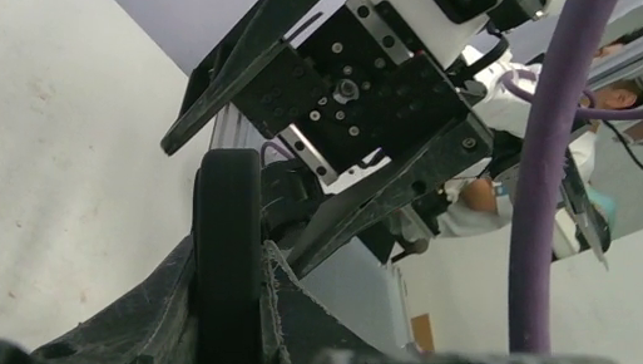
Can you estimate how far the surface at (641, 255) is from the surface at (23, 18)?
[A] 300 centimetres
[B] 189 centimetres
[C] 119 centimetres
A
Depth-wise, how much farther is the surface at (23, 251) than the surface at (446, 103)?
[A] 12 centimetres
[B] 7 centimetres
A
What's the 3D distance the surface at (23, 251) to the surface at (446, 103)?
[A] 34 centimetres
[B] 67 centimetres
A
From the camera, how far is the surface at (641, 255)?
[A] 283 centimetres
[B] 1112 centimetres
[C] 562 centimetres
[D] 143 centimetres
A
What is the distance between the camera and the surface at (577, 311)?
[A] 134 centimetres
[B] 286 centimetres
B
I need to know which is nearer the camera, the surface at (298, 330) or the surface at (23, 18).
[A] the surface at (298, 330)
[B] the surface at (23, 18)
A
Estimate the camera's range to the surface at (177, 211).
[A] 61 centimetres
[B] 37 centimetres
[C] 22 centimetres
A
